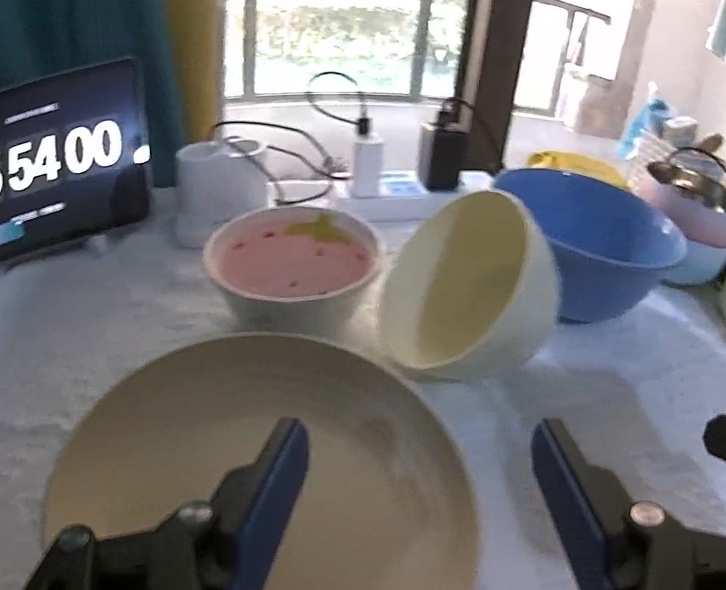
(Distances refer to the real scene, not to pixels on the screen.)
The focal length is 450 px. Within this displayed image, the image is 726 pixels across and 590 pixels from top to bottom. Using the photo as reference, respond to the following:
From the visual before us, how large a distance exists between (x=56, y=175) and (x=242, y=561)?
429 millimetres

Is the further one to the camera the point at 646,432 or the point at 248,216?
the point at 248,216

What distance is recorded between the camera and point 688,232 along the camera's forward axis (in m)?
0.318

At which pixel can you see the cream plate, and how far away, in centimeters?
(347,536), 18.8 centimeters

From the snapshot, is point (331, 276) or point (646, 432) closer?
point (646, 432)

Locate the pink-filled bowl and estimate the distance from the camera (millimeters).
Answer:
(292, 268), 342 millimeters

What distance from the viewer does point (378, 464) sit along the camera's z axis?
0.678 ft

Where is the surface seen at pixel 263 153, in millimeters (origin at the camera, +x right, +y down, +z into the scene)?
(-100, -138, 414)

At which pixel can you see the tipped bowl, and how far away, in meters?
(471, 282), 0.299 meters

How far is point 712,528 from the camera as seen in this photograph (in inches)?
6.85

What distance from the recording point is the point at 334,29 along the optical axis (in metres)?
1.683

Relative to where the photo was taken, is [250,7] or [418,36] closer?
[250,7]

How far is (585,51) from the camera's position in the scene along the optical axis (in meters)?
1.910

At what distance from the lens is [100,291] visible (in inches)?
12.97

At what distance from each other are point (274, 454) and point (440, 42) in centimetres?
210.5

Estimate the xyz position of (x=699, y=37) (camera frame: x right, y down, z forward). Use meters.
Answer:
(1.783, -1.479, 1.606)

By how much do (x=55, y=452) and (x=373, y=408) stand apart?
197 mm

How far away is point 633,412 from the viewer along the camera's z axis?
251mm

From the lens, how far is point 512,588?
0.548 ft

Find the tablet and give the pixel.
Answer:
(42, 166)

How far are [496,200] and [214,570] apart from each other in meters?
0.244
